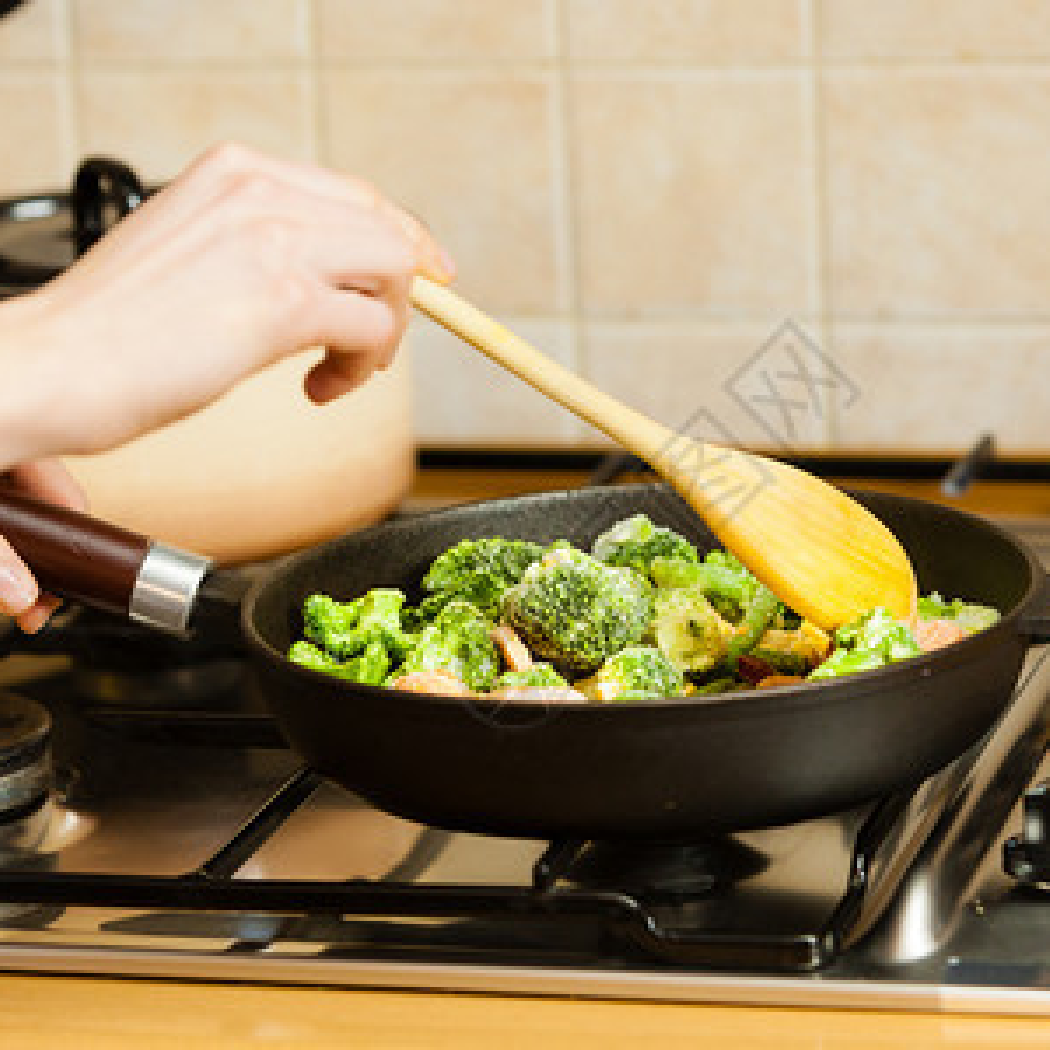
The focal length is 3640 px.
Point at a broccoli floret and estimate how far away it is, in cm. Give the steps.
Location: (579, 610)
Edge pixels: (502, 607), (649, 610)
Size in the image = sqrt((649 - 502)^2 + (610 - 607)^2) = 147 px
Physical size: about 5.0 cm
Depth = focal length * physical size / size in the image = 3640 * 5.0 / 147 = 123.8 cm
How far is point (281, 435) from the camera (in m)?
1.46
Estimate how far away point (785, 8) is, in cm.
161.0
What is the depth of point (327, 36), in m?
1.68
